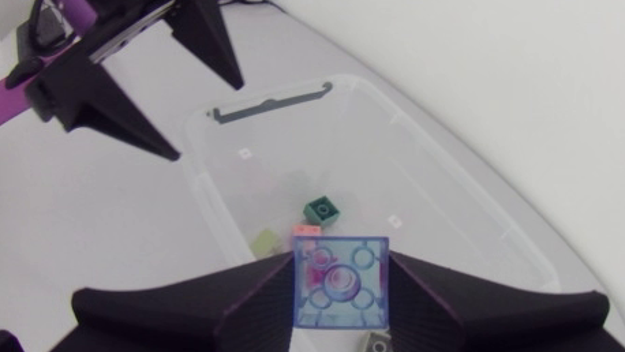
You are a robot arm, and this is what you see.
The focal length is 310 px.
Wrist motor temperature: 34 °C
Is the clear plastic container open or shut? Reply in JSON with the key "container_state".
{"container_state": "open"}
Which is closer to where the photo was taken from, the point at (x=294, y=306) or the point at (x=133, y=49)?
The point at (x=294, y=306) is closest.
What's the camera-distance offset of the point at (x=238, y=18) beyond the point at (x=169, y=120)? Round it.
I'd say 12 inches.
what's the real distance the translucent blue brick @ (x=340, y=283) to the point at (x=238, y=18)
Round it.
Close to 33 inches.
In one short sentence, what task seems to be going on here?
A gripper is moving small toy bricks into or out of a plastic container.
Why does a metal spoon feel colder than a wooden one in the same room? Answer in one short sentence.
Metal conducts heat away from your hand faster than wood does.
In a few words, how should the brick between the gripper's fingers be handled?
Grip it gently but firmly by its sides.
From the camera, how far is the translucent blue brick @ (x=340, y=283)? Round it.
Estimated at 4 inches.
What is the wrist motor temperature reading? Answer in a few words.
34 °C
